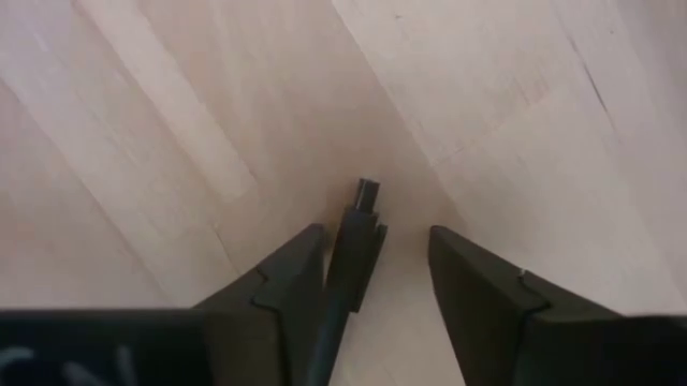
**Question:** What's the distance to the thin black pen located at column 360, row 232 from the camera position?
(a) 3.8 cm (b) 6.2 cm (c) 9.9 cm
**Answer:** c

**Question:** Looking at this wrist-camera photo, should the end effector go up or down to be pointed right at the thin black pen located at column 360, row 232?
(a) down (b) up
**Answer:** b

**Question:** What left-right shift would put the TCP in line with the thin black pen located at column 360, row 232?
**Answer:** 0.5 cm to the left.

